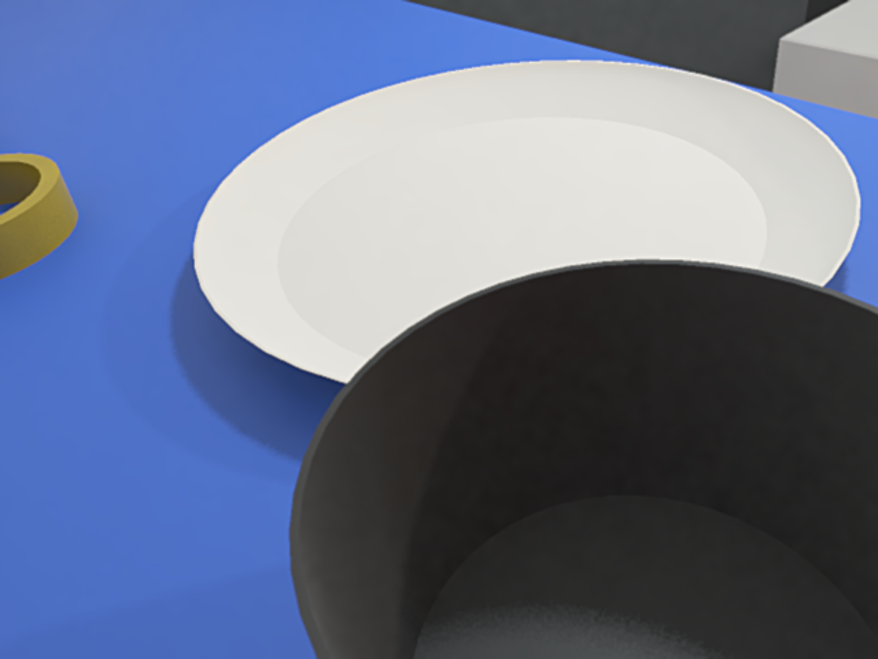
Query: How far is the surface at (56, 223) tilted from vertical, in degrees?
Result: 0
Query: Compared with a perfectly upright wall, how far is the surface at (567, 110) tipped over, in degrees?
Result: 64
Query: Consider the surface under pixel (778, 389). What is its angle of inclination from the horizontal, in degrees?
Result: 84
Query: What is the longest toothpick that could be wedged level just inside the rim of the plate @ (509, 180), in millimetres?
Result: 260
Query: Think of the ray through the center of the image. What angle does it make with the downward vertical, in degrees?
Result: 52
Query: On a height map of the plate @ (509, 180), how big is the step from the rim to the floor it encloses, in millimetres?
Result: 19
